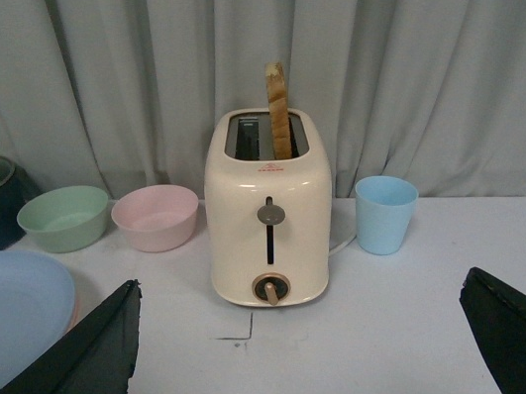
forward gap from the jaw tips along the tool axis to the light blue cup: 32.4 cm
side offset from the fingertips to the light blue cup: right by 13.8 cm
